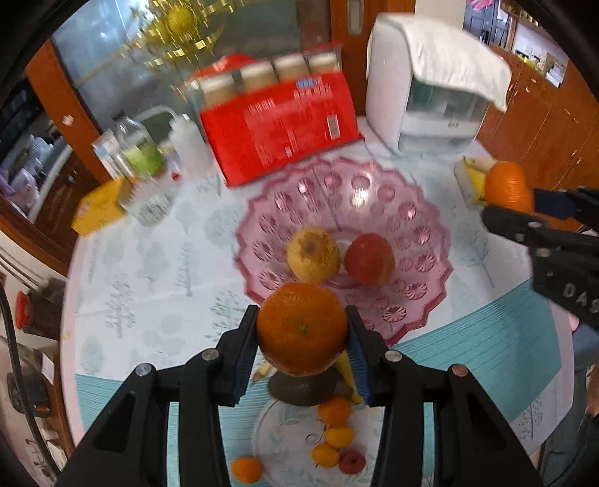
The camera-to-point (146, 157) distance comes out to thirty-nine centimetres.
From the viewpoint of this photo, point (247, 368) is eight centimetres away.
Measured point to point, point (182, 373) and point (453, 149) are sixty-one centimetres apart.
